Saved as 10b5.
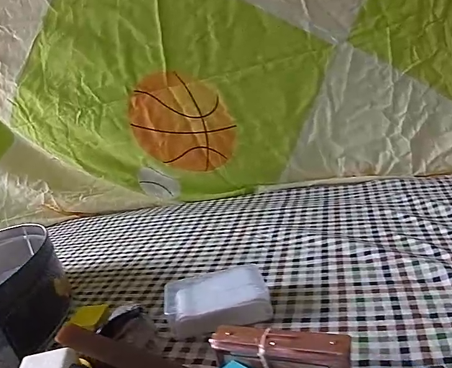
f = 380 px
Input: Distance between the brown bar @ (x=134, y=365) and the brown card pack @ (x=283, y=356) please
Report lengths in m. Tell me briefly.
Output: Best guess: 0.086 metres.
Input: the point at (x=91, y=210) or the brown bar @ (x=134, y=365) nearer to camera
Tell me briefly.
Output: Looks like the brown bar @ (x=134, y=365).
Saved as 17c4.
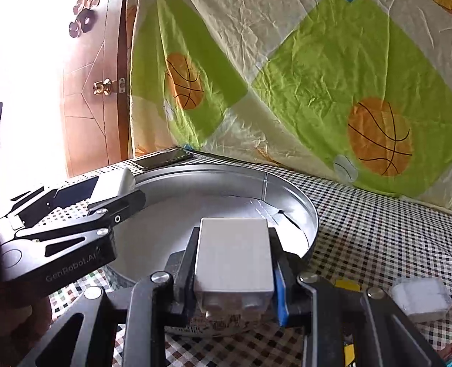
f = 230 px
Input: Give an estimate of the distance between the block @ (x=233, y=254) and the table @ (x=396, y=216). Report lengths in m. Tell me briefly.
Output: Roughly 0.415 metres.
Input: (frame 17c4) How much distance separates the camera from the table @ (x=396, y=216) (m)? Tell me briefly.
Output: Roughly 0.345 metres from the viewpoint.
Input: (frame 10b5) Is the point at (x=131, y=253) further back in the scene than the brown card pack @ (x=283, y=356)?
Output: yes
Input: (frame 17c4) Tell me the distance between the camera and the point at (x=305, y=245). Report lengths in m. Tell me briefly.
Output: 0.260 metres or so.
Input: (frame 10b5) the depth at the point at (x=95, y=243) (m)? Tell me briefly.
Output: Depth: 0.518 metres.
